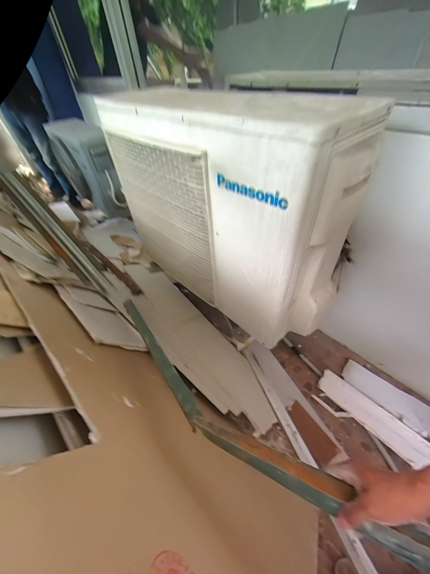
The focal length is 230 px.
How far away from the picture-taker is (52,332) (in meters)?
0.673

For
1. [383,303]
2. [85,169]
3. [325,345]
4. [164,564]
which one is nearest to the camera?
[164,564]

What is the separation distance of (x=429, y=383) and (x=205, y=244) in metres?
1.072

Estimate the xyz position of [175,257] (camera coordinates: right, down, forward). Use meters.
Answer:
(-0.159, -0.119, 0.926)

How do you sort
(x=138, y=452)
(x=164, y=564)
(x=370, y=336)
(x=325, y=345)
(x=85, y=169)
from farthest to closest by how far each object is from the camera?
1. (x=85, y=169)
2. (x=325, y=345)
3. (x=370, y=336)
4. (x=138, y=452)
5. (x=164, y=564)

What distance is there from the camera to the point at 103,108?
770mm

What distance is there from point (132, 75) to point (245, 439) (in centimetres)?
190.4

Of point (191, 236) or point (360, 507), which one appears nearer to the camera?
point (360, 507)

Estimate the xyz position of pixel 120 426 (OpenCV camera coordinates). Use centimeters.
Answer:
(-20.1, 29.7, 48.4)

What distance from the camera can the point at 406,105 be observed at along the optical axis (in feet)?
1.964

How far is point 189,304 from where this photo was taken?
4.207ft

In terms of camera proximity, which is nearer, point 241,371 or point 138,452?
point 138,452

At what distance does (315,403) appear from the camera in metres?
0.950

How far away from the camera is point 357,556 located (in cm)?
44.9

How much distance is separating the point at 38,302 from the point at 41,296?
70 millimetres

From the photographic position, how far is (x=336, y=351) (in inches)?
43.46

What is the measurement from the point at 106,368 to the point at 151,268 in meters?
0.651

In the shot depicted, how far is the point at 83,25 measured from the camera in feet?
5.286

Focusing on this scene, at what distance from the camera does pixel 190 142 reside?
1.783 feet

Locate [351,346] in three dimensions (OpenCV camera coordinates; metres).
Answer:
(0.649, 0.282, 1.084)

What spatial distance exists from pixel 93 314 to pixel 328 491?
918mm

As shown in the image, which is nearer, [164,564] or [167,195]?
[164,564]

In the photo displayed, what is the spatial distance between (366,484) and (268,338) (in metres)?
0.462
